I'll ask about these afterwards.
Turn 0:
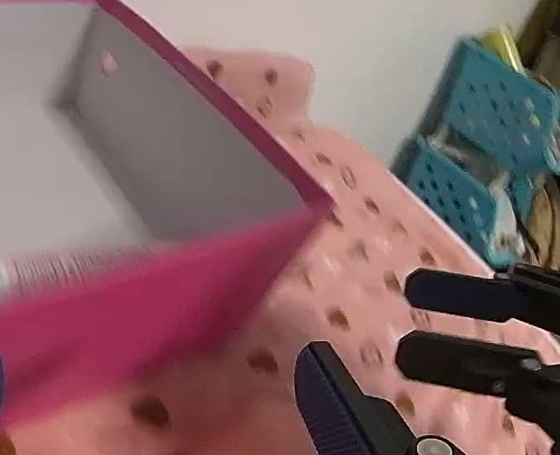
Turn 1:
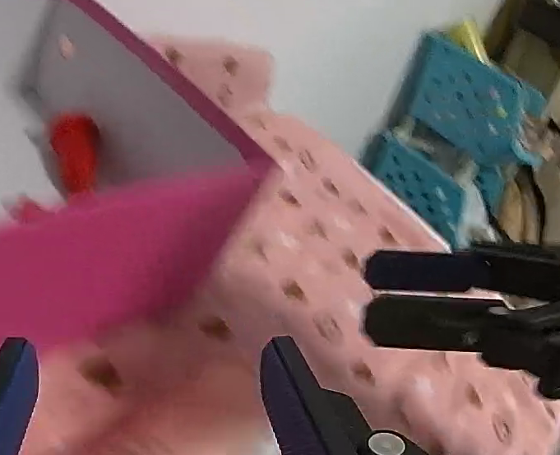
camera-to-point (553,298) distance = 0.212 m
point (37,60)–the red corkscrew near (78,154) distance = 0.118 m
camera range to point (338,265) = 0.403 m
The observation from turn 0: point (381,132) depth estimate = 0.876 m
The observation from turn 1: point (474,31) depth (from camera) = 0.843 m
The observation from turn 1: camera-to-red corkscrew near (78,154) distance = 0.312 m
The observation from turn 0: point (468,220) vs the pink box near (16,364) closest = the pink box near (16,364)
